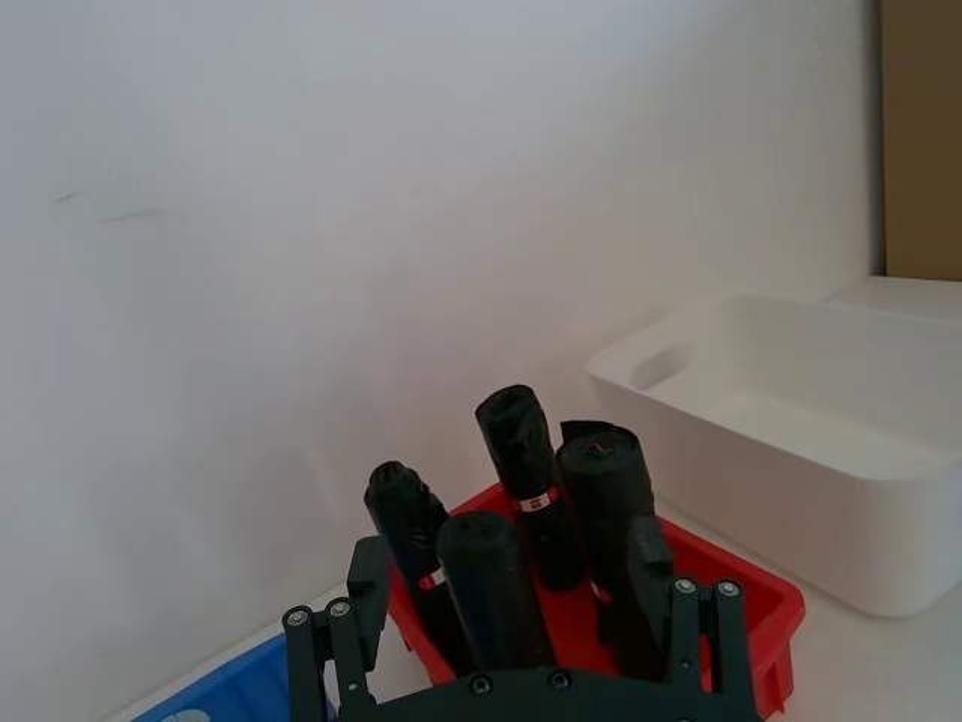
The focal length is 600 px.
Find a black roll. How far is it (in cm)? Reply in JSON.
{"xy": [478, 545], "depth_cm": 27.5}
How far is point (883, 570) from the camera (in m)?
0.334
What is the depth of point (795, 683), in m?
0.339
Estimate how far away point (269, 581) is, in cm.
50.2
